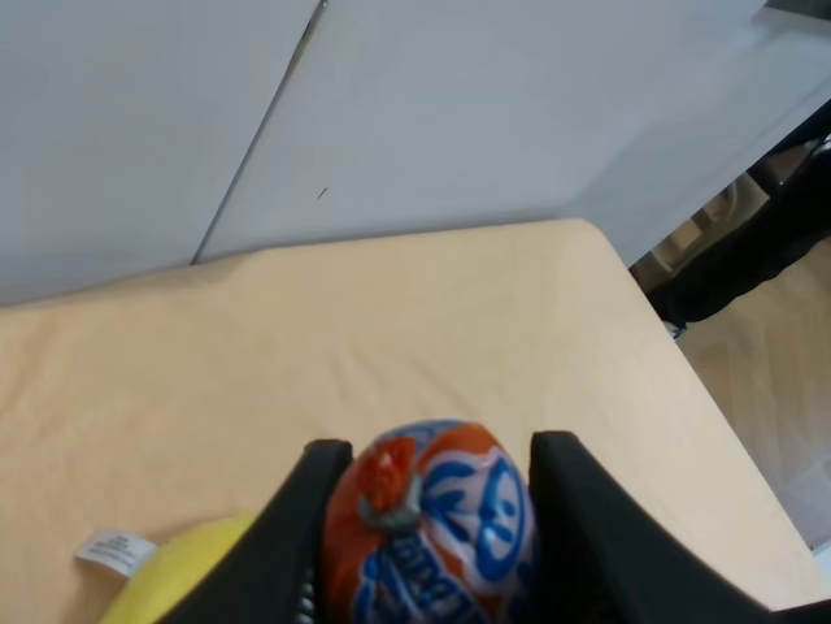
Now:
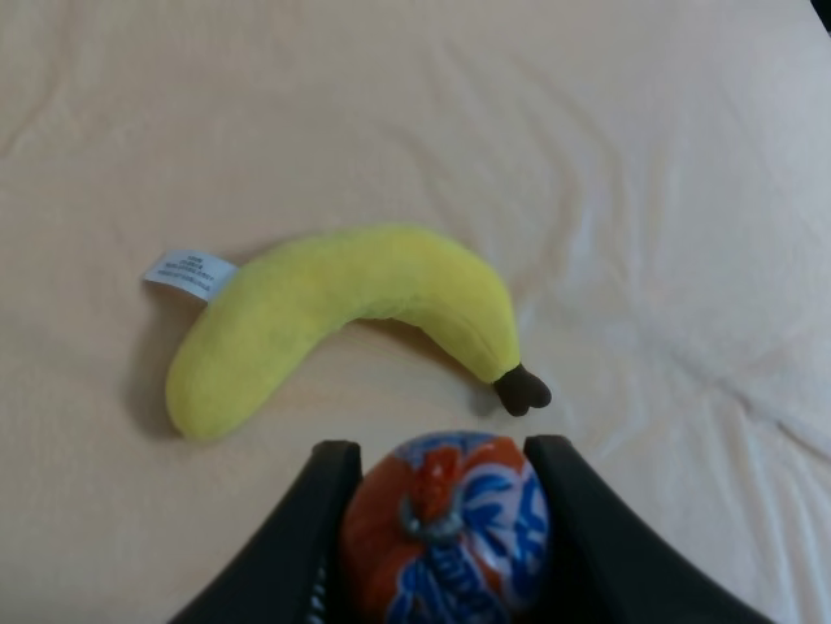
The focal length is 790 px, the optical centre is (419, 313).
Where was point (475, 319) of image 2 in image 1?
hidden
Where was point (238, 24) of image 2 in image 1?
[179, 335]
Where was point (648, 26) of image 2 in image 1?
[521, 329]
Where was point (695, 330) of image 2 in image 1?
hidden
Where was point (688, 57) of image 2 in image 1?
[555, 353]
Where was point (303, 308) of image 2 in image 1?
hidden
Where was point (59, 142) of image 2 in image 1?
[17, 437]
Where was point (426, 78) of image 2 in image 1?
[334, 374]
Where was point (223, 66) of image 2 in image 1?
[164, 370]
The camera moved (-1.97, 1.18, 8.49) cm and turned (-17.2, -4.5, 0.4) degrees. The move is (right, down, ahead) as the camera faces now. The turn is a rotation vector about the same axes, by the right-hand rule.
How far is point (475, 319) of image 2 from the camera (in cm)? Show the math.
In image 1: hidden, so can't triangulate
Depth by eye ≈ 36.0 cm
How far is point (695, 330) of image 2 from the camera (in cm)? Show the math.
In image 1: hidden, so can't triangulate
Depth by eye ≈ 47.0 cm
